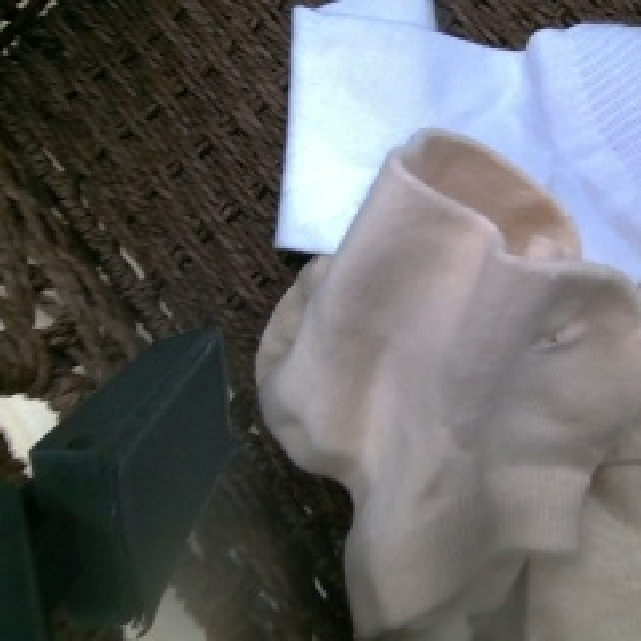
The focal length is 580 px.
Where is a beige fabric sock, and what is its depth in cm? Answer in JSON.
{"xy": [450, 417], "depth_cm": 13.3}
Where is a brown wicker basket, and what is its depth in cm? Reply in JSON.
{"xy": [62, 134], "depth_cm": 21.0}
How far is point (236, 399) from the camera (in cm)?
18.9
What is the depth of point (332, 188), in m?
0.18
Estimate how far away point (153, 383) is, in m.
0.08
